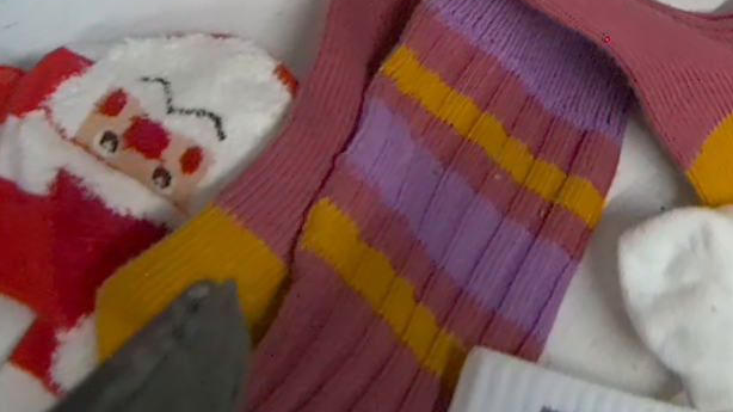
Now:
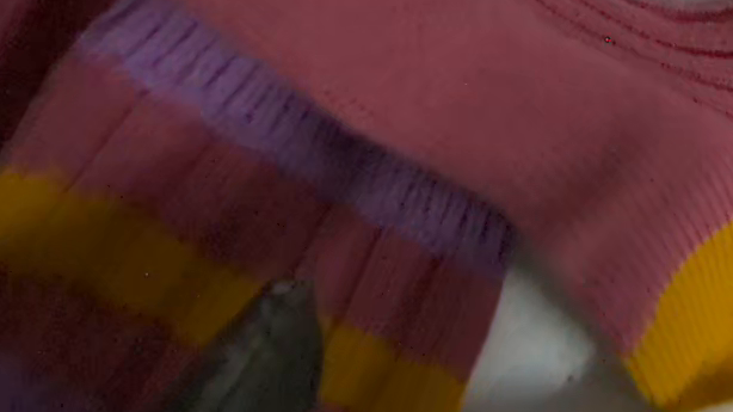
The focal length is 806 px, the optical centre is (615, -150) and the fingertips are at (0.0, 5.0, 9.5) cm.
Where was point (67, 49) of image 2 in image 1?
[417, 5]
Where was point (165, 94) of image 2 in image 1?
[455, 29]
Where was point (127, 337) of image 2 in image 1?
[448, 134]
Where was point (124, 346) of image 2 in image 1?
[448, 138]
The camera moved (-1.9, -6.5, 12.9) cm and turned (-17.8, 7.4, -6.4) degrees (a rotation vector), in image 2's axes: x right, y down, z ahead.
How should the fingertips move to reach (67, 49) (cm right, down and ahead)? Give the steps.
In image 1: (417, 5)
Lens distortion: small
Without the rotation = (417, 5) rotated by (17.8, -7.4, 6.4) degrees = (301, -276)
Shift in y = -276 − 49 = -325 px
Pixels from centre = -276 − (-150) = -126 px
Depth = (focal length × move down − pixels from centre × move ahead) / shift = (806 × (-6.5) − (-126) × 12.9) / (-325) = (-5239 − (-1625.4)) / (-325) = -3613.6 / (-325) = 11.1 cm
Right of the camera ≈ -7.6 cm
Down from the camera ≈ 2.6 cm
From the fingertips = (right, down, depth) − fingertips = (-7.6, 2.6, 11.1) − (0.0, 5.0, 9.5) = (-7.6, -2.4, 1.6) cm
Between the fingers? no
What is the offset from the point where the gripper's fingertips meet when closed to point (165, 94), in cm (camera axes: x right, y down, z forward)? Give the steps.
In image 1: (455, 29)
Lens distortion: small
Without the rotation = (455, 29) rotated by (17.8, -7.4, 6.4) degrees = (341, -248)
Shift in y = -248 − 94 = -342 px
Pixels from centre = -248 − (-150) = -98 px
Depth = (focal length × move down − pixels from centre × move ahead) / shift = (806 × (-6.5) − (-98) × 12.9) / (-342) = (-5239 − (-1264.2)) / (-342) = -3974.8 / (-342) = 11.6 cm
Right of the camera ≈ -6.5 cm
Down from the camera ≈ 3.3 cm
From the fingertips = (right, down, depth) − fingertips = (-6.5, 3.3, 11.6) − (0.0, 5.0, 9.5) = (-6.5, -1.7, 2.1) cm
Between the fingers? no
